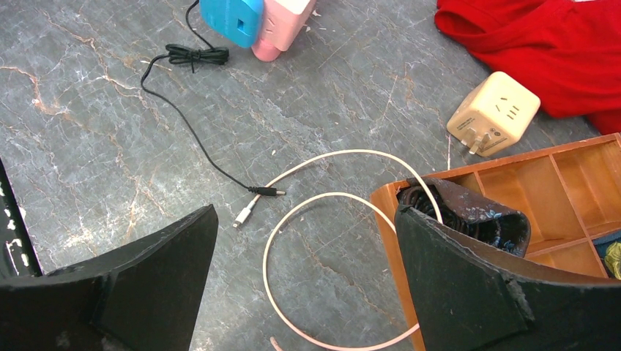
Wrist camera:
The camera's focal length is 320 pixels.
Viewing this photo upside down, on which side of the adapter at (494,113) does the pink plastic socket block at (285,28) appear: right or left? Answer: right
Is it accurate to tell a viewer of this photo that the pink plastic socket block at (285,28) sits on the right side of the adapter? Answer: no
